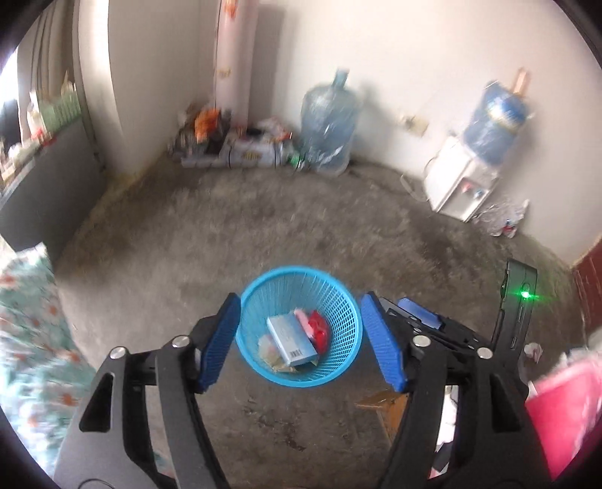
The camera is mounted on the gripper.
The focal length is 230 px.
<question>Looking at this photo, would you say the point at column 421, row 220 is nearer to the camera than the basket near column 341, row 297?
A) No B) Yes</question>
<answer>A</answer>
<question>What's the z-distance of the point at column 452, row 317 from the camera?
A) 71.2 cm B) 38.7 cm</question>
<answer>A</answer>
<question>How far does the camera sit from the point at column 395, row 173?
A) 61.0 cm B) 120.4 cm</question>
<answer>B</answer>
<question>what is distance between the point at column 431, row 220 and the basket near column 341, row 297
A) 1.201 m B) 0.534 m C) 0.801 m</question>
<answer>C</answer>
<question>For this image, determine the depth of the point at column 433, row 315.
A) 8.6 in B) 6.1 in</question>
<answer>A</answer>
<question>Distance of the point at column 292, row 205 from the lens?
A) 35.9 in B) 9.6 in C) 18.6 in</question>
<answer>A</answer>
